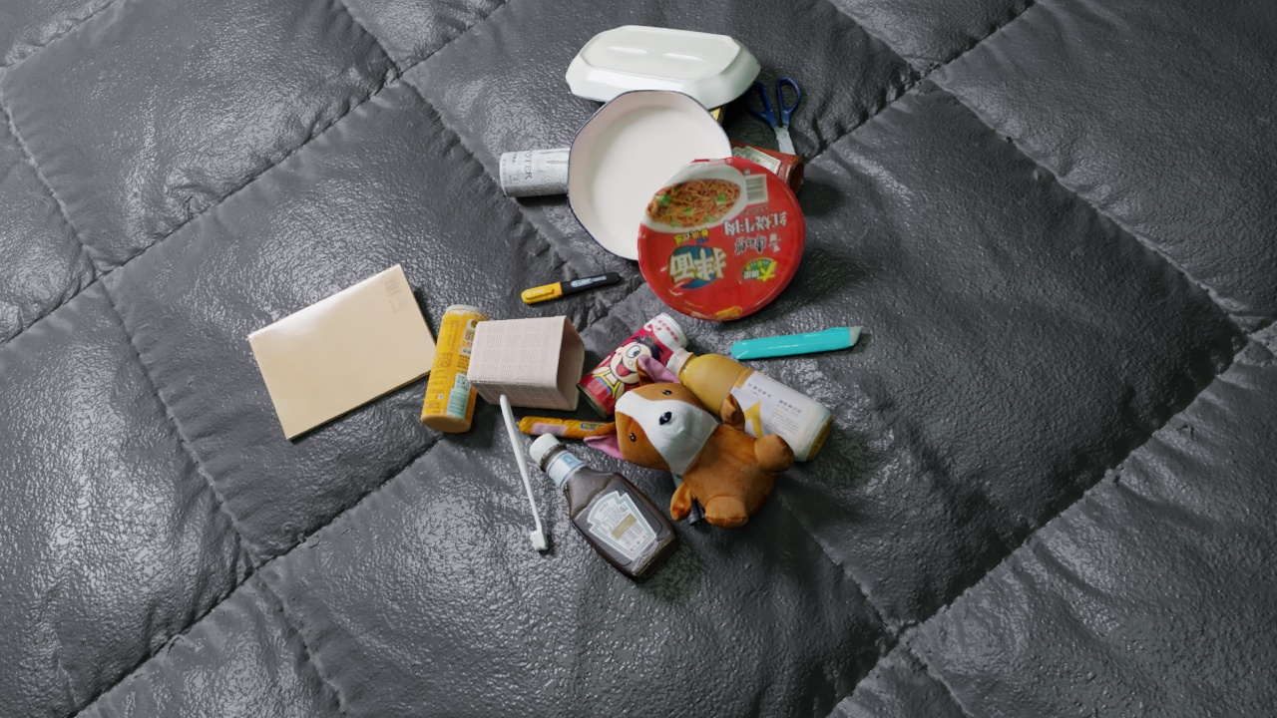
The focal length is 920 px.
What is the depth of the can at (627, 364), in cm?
105.4
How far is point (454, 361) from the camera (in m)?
1.056
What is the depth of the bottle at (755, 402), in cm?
100.8
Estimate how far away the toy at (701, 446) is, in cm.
95.9
